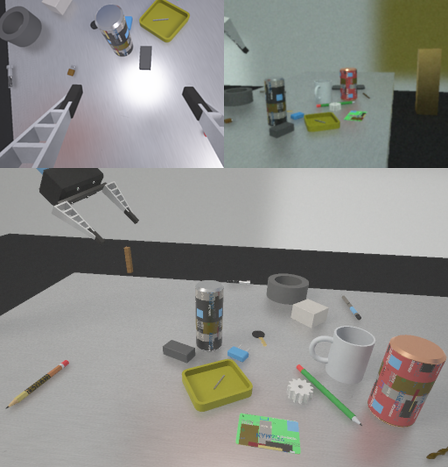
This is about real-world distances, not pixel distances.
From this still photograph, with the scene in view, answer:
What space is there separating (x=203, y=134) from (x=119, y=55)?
252 millimetres

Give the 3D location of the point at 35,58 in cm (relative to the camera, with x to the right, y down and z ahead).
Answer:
(-22.8, -8.1, 43.6)

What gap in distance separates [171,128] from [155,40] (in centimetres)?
21.0

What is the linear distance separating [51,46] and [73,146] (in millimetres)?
286

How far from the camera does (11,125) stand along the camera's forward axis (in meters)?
1.56

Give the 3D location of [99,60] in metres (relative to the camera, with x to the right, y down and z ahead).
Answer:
(-0.034, -0.066, 0.375)

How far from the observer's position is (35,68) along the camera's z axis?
428 millimetres

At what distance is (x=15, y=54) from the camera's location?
462 mm

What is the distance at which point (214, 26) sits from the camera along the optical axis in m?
0.30

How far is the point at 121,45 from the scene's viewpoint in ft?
0.95

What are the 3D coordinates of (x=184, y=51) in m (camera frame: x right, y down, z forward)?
(0.173, -0.079, 0.316)

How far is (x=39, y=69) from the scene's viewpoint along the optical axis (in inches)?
16.70

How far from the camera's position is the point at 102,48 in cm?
37.9

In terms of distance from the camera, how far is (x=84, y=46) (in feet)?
1.30

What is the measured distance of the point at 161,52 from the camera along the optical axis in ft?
1.09
